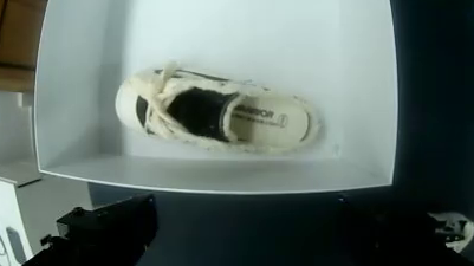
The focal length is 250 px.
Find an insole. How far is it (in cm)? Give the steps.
Position in the image: (265, 121)
Endpoints: (267, 144), (272, 97)
Span in pixels = √((272 − 267)² + (144 − 97)²) = 47 px
True span ≈ 6.0 cm
Depth = focal length × true span / span in pixels = 250 × 6.0 / 47 = 31.9 cm
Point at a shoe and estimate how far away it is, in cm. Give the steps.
Position in the image: (170, 103)
Endpoints: (208, 148), (225, 79)
Span in pixels = √((225 − 208)² + (148 − 79)²) = 71 px
True span ≈ 7.6 cm
Depth = focal length × true span / span in pixels = 250 × 7.6 / 71 = 26.8 cm
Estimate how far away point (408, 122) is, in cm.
34.4
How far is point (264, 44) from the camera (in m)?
0.343
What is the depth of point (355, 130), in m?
0.299
